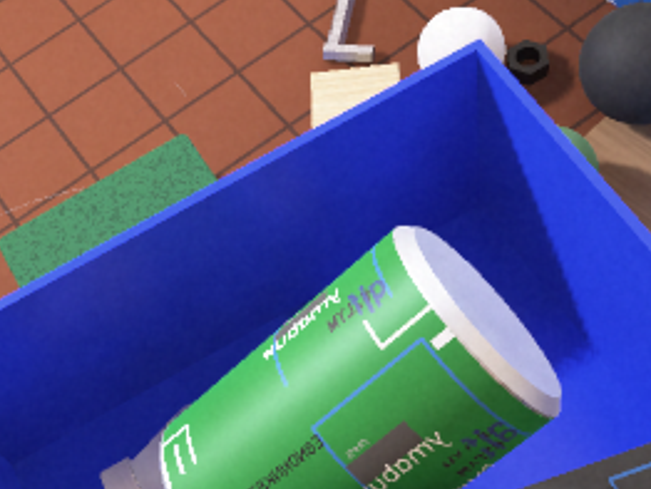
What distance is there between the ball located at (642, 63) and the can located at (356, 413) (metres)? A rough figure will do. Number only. 0.27
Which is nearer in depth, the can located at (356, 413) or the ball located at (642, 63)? can
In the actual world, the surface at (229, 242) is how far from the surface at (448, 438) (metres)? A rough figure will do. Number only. 0.17
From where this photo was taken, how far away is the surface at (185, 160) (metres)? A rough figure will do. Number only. 0.54
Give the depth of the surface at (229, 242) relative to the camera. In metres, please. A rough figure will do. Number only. 0.46
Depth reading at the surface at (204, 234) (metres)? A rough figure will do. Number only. 0.45
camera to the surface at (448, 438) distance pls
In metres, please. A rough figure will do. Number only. 0.32
